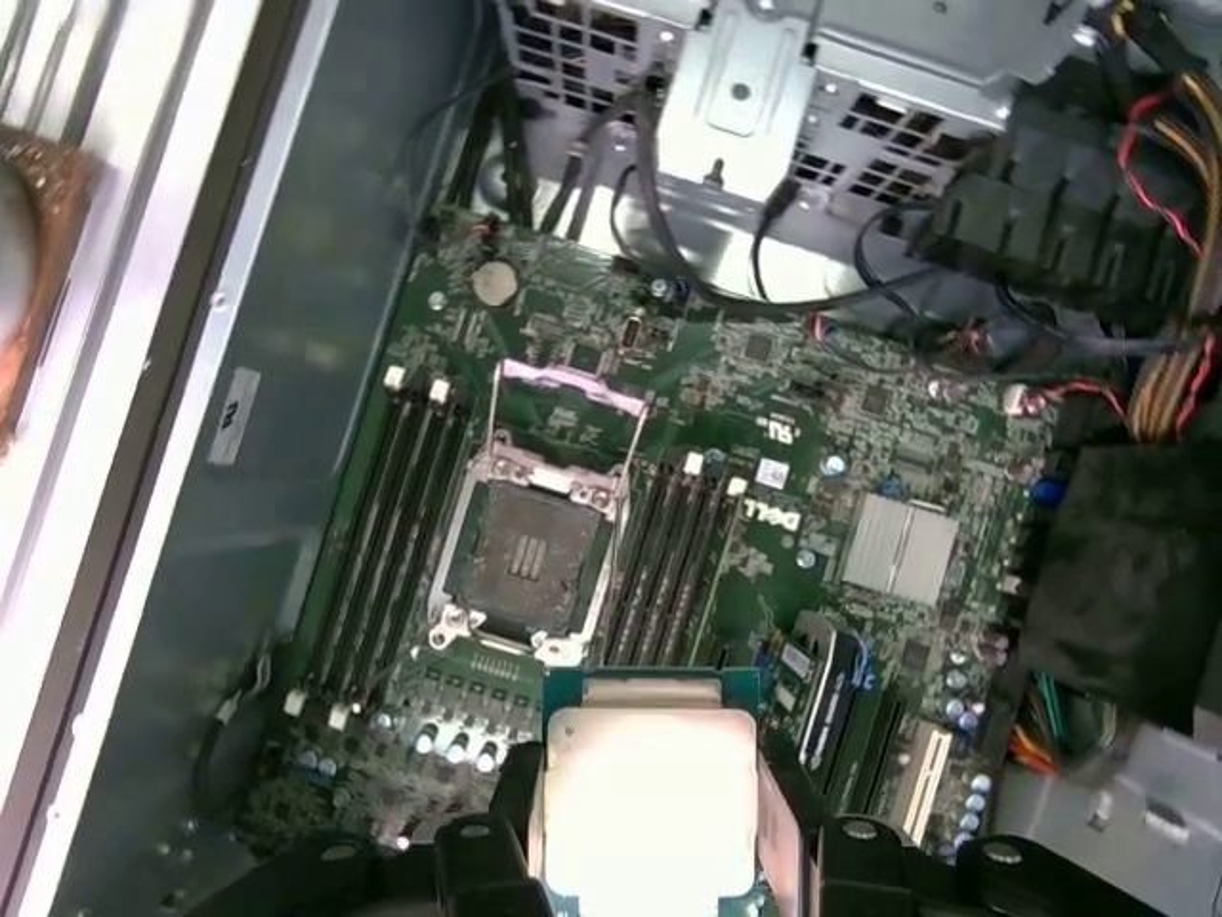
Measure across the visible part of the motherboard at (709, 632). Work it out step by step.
Actual size ≈ 30.8 cm
Edge pixels: (332, 520), (986, 714)
Apparent size = √((986 - 332)² + (714 - 520)²) = 682 px
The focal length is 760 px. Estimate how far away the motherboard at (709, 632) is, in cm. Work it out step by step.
Depth = focal length × actual size / apparent size = 760 × 30.8 / 682 = 34.3 cm
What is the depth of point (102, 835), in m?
0.21
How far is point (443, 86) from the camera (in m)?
0.33
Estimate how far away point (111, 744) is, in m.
0.20
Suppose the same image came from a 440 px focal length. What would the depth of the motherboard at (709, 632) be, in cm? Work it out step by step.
Depth = focal length × actual size / apparent size = 440 × 30.8 / 682 = 19.9 cm
